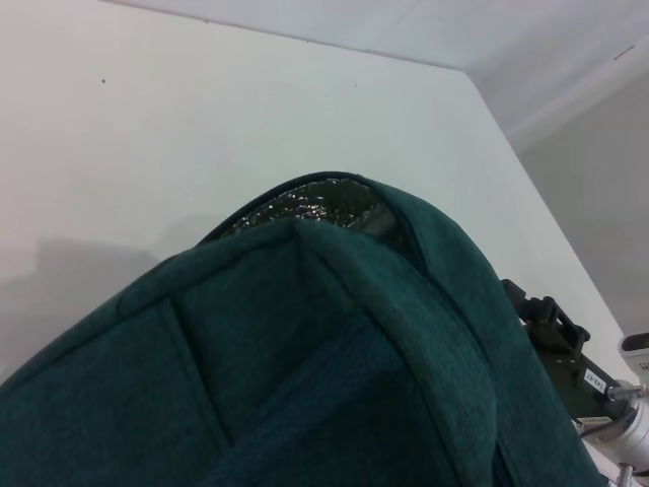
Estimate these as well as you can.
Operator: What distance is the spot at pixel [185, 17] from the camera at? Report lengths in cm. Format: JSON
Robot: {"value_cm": 48.6}
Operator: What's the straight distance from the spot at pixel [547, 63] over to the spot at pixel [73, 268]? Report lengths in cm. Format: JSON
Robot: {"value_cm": 92.4}
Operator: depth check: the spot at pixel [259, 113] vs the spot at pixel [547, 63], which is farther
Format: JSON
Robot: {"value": "spot at pixel [547, 63]"}
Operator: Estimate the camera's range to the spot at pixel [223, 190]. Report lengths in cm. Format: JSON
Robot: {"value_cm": 42.9}
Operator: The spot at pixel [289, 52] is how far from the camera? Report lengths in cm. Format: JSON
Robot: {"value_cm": 57.4}
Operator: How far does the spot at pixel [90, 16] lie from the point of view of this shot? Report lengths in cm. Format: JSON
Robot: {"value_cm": 41.6}
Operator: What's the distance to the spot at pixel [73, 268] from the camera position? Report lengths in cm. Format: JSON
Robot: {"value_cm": 32.2}
